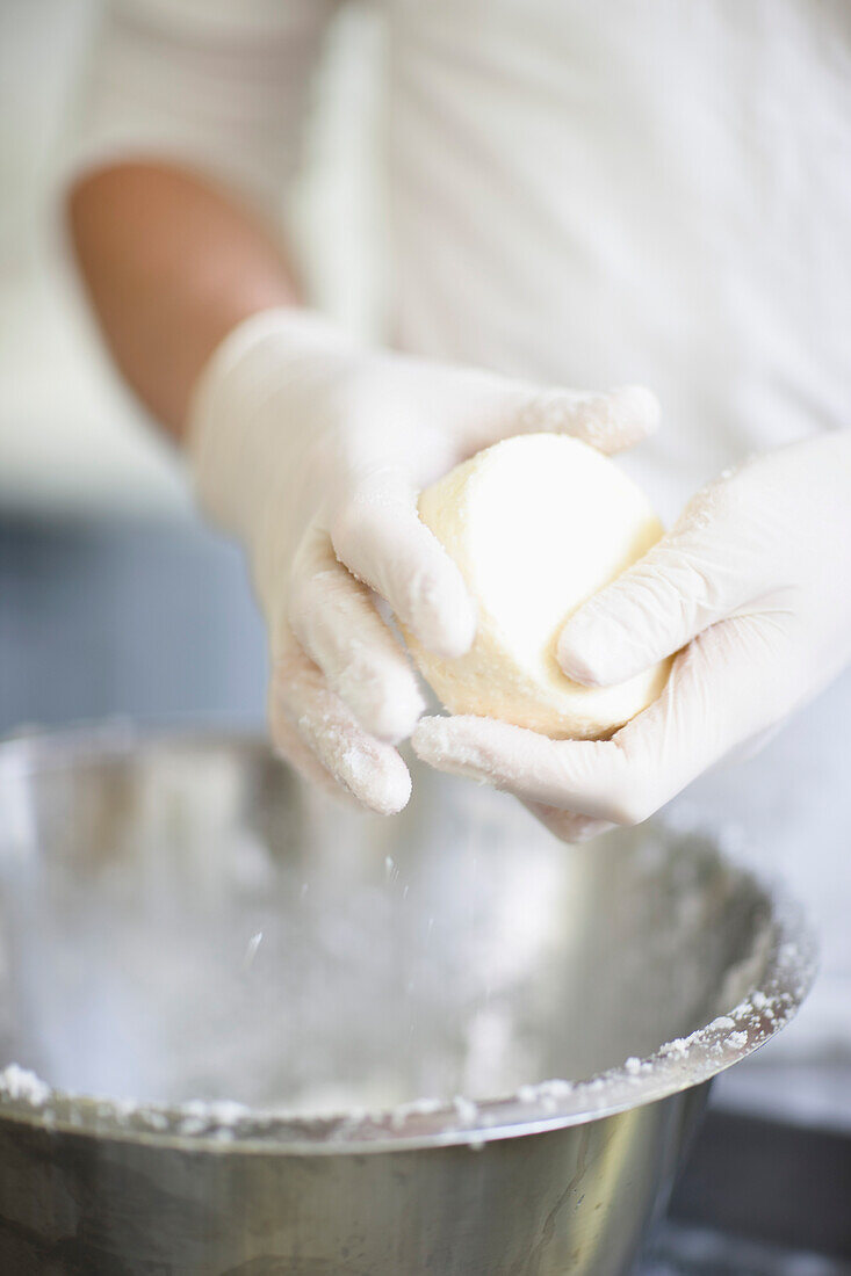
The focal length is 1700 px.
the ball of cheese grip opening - 7 cm
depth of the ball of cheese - 42 cm
